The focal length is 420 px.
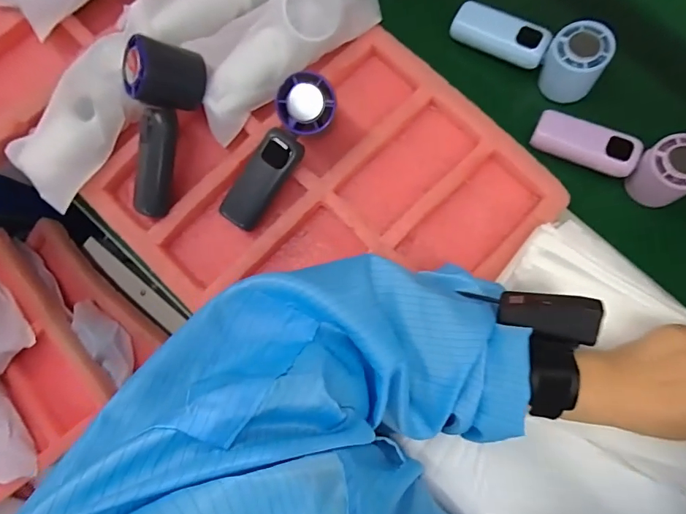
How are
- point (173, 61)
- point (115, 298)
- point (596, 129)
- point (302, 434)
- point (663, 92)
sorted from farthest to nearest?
point (115, 298), point (663, 92), point (596, 129), point (173, 61), point (302, 434)

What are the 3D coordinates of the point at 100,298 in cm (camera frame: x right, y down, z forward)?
(-36.7, 6.3, 64.4)

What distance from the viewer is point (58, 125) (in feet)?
1.263

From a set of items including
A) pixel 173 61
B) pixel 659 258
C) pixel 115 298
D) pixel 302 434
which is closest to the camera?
pixel 302 434

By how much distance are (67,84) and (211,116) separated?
0.127 m

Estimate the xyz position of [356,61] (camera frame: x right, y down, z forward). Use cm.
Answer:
(1.4, -19.8, 42.7)

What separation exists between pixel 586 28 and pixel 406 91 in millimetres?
174

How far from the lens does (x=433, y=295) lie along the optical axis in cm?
31.3

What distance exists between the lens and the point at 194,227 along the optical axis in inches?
16.57

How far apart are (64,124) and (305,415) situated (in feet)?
1.152

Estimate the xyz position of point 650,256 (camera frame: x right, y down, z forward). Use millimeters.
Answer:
(383, -1, 524)

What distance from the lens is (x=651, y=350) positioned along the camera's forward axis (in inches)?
12.36

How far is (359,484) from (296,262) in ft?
0.807

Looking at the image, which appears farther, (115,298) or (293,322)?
(115,298)

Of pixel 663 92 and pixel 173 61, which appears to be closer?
pixel 173 61

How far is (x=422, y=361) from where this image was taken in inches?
11.84

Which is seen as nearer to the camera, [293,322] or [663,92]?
[293,322]

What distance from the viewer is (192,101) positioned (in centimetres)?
39.3

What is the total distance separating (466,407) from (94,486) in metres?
0.231

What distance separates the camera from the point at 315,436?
0.237 meters

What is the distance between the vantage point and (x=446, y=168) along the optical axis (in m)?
0.425

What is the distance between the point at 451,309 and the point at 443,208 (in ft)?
0.457

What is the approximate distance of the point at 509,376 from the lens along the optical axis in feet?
0.981
